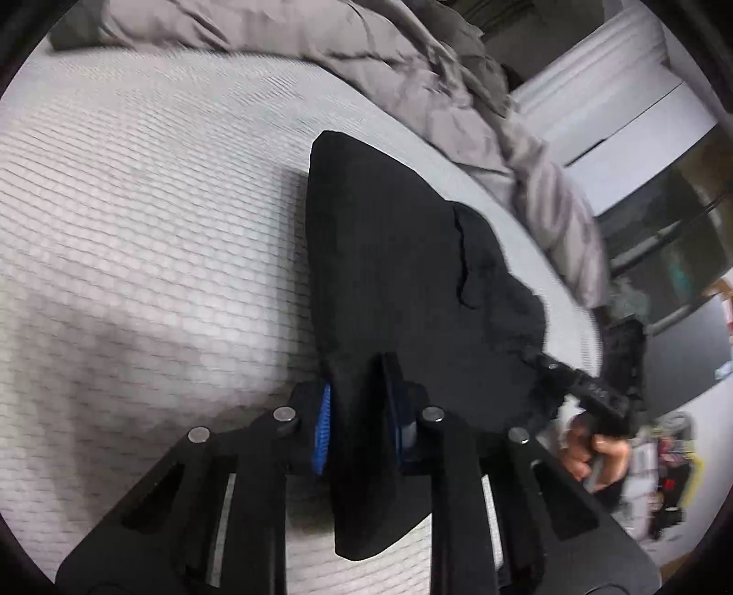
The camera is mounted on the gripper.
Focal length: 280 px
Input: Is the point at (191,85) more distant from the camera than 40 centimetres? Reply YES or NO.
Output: NO
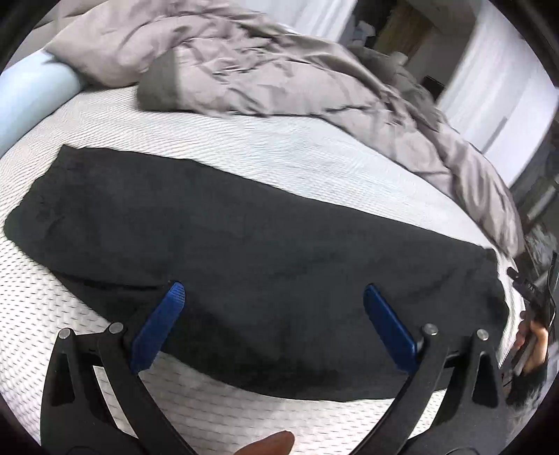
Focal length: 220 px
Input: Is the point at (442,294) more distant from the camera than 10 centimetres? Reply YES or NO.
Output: YES
